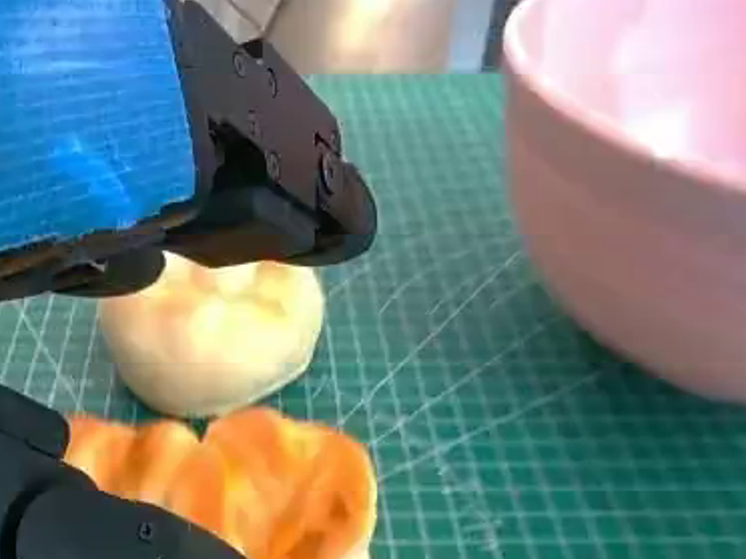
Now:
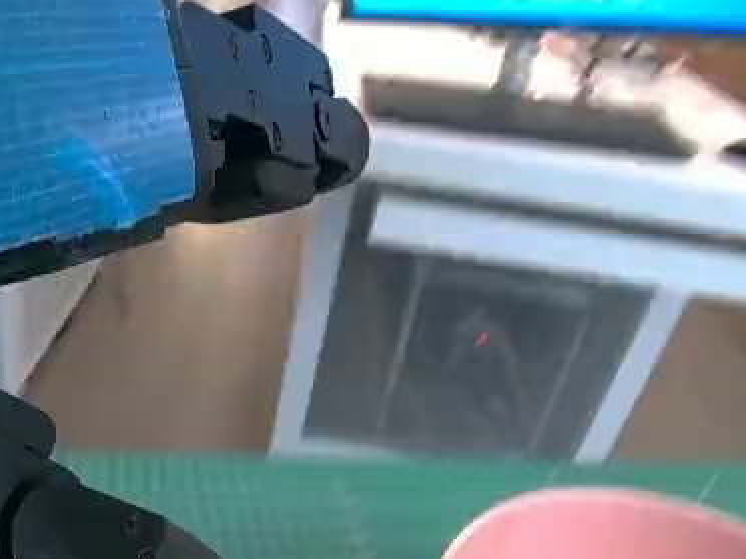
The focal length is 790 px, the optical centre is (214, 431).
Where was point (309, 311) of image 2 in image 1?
[466, 48]
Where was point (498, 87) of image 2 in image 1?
out of view
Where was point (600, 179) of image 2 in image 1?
out of view
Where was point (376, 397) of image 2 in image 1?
hidden
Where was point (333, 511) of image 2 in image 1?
[462, 115]
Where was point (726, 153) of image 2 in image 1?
out of view
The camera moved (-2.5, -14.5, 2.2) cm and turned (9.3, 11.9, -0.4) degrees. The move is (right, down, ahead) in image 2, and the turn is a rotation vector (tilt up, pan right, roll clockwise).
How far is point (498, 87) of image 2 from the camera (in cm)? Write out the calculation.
Same point in image 1: out of view, so can't triangulate
Depth by eye ≈ 95.3 cm
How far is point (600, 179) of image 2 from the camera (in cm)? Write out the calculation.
Same point in image 1: out of view, so can't triangulate
Depth by eye ≈ 82.8 cm
